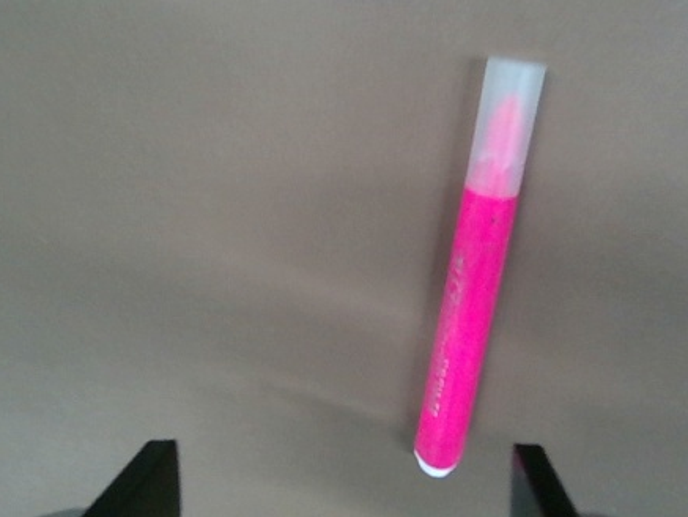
the magenta pen real-world length (cm): 13
